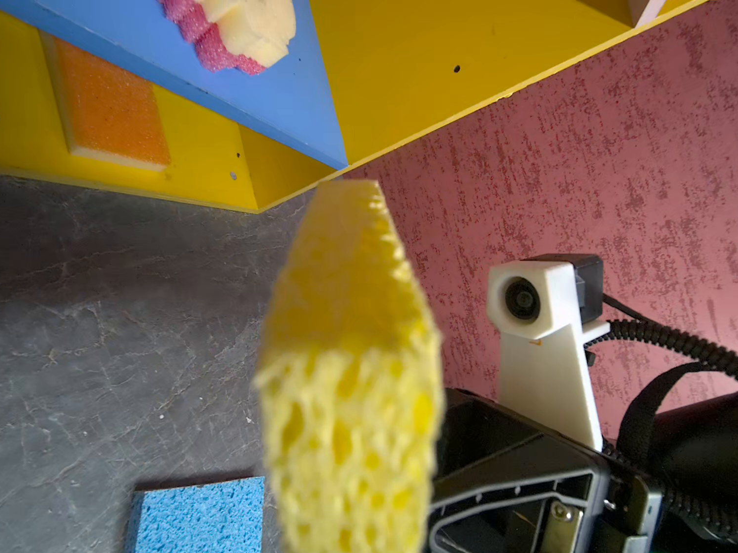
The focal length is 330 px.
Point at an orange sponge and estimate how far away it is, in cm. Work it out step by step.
Location: (107, 105)
Opposite edges: (60, 111), (152, 89)
Apparent size = sqrt((152 - 60)**2 + (111 - 89)**2) = 95 px
True size ~ 7.5 cm
Depth = focal length * true size / apparent size = 330 * 7.5 / 95 = 26.1 cm
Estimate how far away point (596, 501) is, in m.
0.125
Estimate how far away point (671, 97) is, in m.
0.515
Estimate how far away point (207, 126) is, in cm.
37.1
